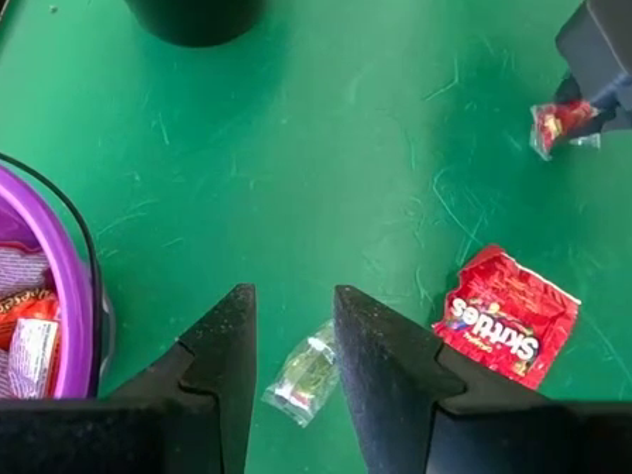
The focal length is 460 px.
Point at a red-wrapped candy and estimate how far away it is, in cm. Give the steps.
Location: (509, 318)
Endpoints: (459, 287), (560, 348)
Size in pixels = √((560 − 459)² + (348 − 287)²) = 118 px
Real size ≈ 7.3 cm
Depth = focal length × real size / size in pixels = 460 × 7.3 / 118 = 28.5 cm
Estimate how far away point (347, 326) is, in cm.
9.3
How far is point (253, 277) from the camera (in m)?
0.303
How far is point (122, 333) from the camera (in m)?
0.298
